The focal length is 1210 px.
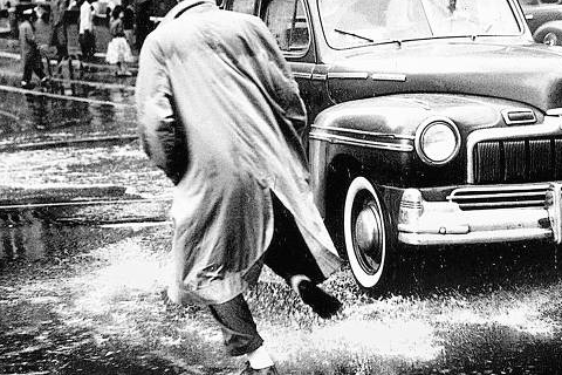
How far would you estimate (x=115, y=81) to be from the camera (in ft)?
83.5

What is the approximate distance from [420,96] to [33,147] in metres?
10.0

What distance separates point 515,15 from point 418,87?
145cm

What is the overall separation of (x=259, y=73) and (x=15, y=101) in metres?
18.0

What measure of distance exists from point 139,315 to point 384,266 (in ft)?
4.54

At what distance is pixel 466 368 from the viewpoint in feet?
17.3

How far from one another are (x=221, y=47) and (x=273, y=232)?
0.85 meters

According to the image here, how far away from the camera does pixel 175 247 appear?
5.35m

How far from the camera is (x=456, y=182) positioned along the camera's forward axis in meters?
6.36

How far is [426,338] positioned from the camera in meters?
5.81

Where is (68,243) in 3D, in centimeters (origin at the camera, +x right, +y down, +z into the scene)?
(-160, 42, 911)

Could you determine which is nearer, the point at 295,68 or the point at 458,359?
the point at 458,359

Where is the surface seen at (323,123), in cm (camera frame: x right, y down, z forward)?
(25, -38, 714)

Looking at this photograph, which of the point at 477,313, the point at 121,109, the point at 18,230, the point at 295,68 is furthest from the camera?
the point at 121,109

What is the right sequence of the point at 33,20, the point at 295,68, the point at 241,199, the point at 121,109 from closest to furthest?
the point at 241,199
the point at 295,68
the point at 121,109
the point at 33,20

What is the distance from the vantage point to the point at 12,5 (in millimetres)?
46380

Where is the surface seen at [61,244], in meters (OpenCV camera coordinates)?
(-1.65, 0.43, 9.09)

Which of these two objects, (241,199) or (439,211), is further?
(439,211)

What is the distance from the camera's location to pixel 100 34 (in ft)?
126

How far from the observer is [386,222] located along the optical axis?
6.55 m

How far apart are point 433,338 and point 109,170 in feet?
25.6

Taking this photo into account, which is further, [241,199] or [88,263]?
[88,263]

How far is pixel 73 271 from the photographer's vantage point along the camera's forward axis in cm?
810
